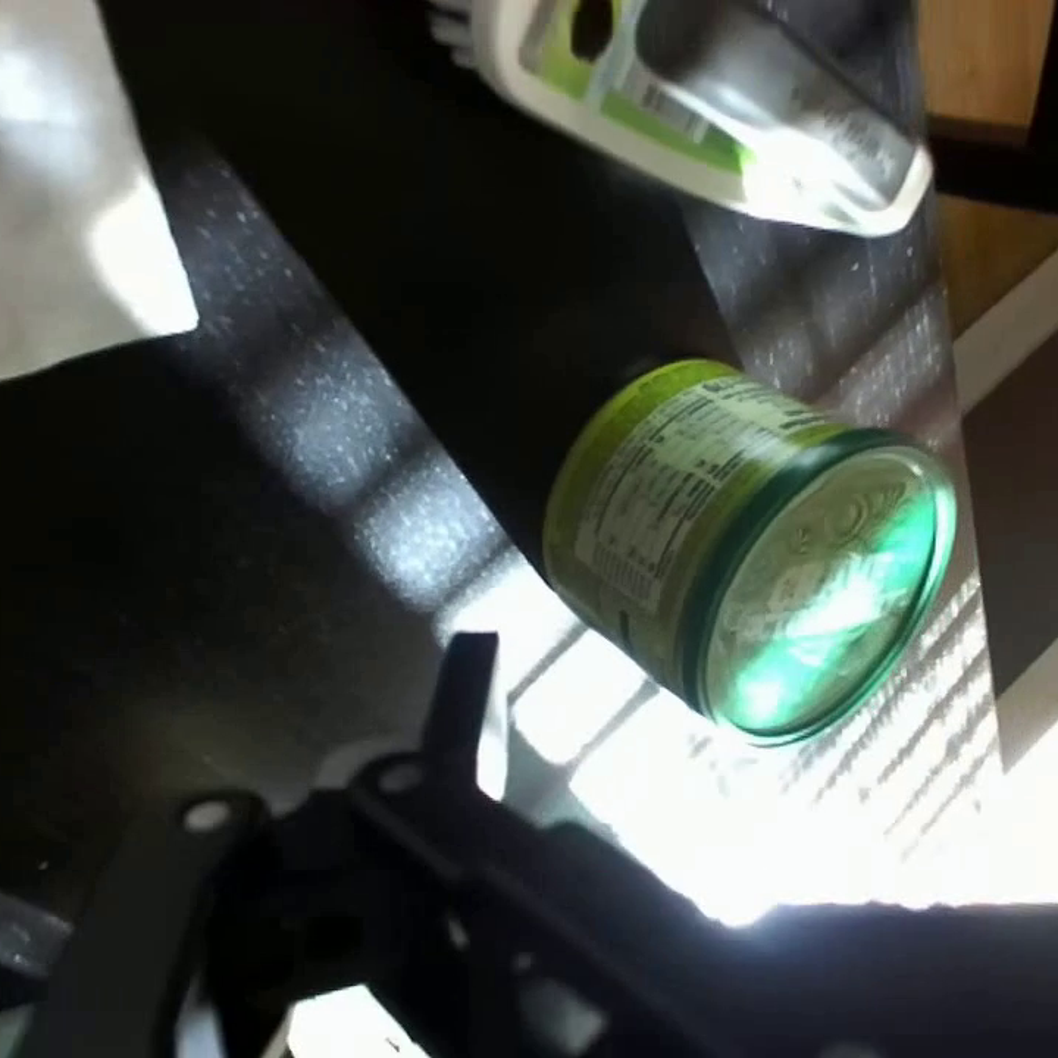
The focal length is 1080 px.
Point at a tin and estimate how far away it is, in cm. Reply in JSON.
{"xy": [661, 506], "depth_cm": 25.8}
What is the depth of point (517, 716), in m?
0.323
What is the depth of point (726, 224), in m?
0.284
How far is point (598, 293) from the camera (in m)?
0.268
